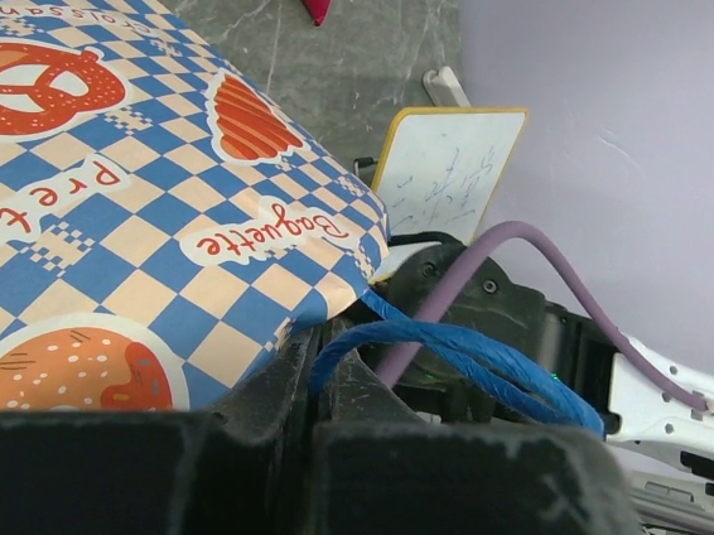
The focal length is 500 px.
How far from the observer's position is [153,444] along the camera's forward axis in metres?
0.033

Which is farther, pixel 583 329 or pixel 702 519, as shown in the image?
pixel 702 519

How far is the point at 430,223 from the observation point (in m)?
0.617

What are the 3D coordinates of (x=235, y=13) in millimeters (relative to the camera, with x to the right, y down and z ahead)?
(-119, -247, 475)

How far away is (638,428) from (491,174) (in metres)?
0.459

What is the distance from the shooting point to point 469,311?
8.09 inches

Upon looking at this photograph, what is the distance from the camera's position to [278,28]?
516mm

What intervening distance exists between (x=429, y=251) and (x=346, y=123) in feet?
1.377

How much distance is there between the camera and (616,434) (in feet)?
0.891

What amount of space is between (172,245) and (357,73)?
514mm

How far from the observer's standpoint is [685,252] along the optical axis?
685 millimetres

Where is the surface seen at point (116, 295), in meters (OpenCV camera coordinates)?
(-0.069, 0.008, 0.140)

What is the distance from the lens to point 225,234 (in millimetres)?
164

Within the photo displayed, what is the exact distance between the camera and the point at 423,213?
23.01 inches

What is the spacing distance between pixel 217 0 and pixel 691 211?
64.7cm

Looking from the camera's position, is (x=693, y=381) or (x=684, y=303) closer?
(x=693, y=381)

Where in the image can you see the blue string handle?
[448, 355]

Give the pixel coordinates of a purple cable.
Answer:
[448, 288]

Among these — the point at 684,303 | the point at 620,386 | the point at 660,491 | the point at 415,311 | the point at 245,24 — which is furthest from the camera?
the point at 660,491
